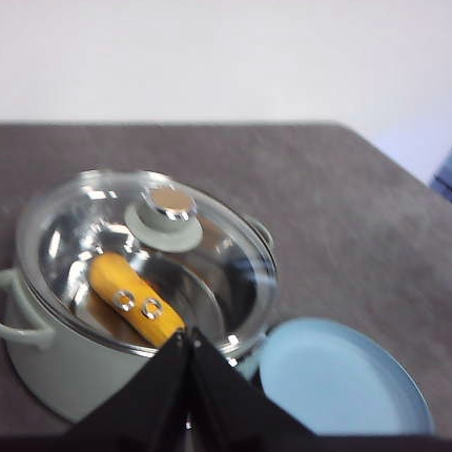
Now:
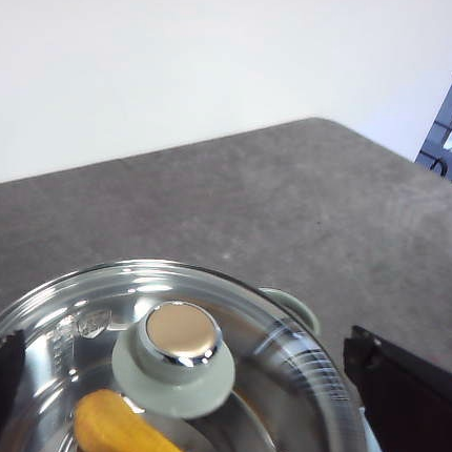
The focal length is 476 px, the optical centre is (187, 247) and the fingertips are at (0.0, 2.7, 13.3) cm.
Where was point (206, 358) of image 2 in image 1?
[183, 219]
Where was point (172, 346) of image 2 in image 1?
[164, 205]
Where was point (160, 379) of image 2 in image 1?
[152, 227]
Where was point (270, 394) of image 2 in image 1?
[223, 281]
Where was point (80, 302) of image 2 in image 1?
[110, 191]
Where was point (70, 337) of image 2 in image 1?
[100, 221]
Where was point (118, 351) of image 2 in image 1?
[130, 213]
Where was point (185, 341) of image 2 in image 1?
[172, 205]
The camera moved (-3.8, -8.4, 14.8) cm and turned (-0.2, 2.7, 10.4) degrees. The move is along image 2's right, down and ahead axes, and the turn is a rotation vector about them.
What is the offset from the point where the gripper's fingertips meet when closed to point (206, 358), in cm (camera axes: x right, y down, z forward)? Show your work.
Match in image 1: (183, 219)
Lens distortion: small
Corrected for the turn = (183, 219) rotated by (0.2, -2.7, -10.4) degrees = (156, 221)
Parallax in y = 221 - 358 = -137 px
Pixels from centre = 221 - 247 = -26 px
Depth = (focal length * move down - pixels from centre * move ahead) / parallax = (476 * (-8.4) - (-26) * 14.8) / (-137) = (-3998.4 - (-384.8)) / (-137) = -3613.6 / (-137) = 26.4 cm
Right of the camera = (x - centre x) * depth / focal length = (206 - 187) * 26.4 / 476 = 1.1 cm
Down from the camera = (y - centre y) * depth / focal length = (358 - 247) * 26.4 / 476 = 6.2 cm
From the fingertips = (right, down, depth) - fingertips = (1.1, 6.2, 26.4) - (0.0, 2.7, 13.3) = (1.1, 3.5, 13.1) cm
Would closing now pinch that exact spot? no
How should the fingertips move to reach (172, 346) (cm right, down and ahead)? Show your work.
Match in image 1: (164, 205)
Lens distortion: small
Corrected for the turn = (164, 205) rotated by (0.2, -2.7, -10.4) degrees = (134, 210)
Parallax in y = 210 - 346 = -136 px
Pixels from centre = 210 - 247 = -37 px
Depth = (focal length * move down - pixels from centre * move ahead) / parallax = (476 * (-8.4) - (-37) * 14.8) / (-136) = (-3998.4 - (-547.6)) / (-136) = -3450.8 / (-136) = 25.4 cm
Right of the camera = (x - centre x) * depth / focal length = (172 - 187) * 25.4 / 476 = -0.8 cm
Down from the camera = (y - centre y) * depth / focal length = (346 - 247) * 25.4 / 476 = 5.3 cm
From the fingertips = (right, down, depth) - fingertips = (-0.8, 5.3, 25.4) - (0.0, 2.7, 13.3) = (-0.8, 2.6, 12.1) cm
Would closing now pinch that exact spot? no
